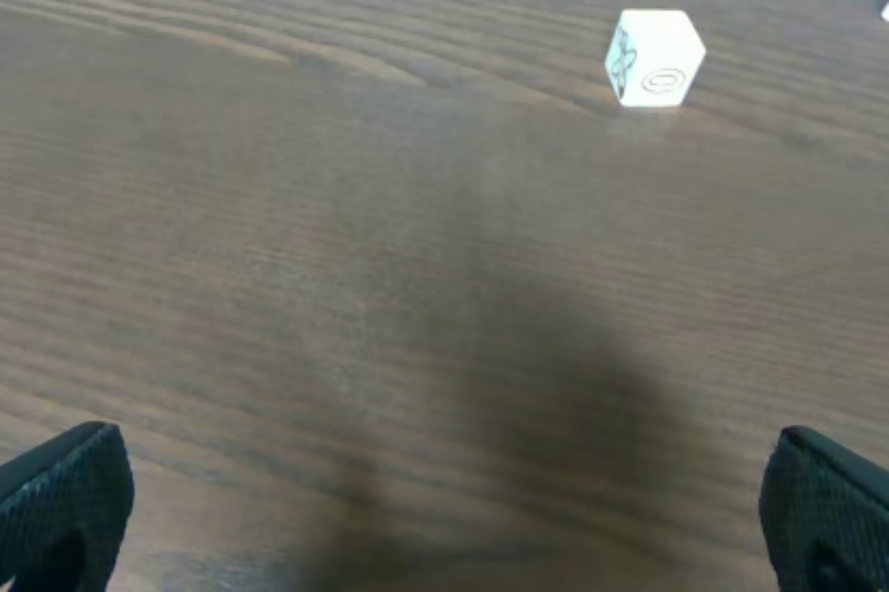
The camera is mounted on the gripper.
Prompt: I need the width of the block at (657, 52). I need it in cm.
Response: Approximately 4.1 cm.

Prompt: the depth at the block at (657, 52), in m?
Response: Approximately 0.292 m.

